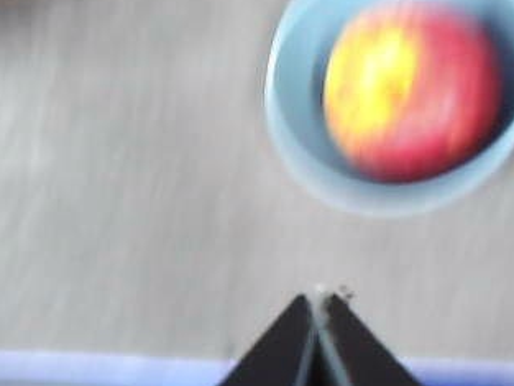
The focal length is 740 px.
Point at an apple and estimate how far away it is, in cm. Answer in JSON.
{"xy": [411, 99], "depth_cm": 29.2}
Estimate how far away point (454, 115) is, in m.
0.286
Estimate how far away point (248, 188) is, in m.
0.388
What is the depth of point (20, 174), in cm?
45.3
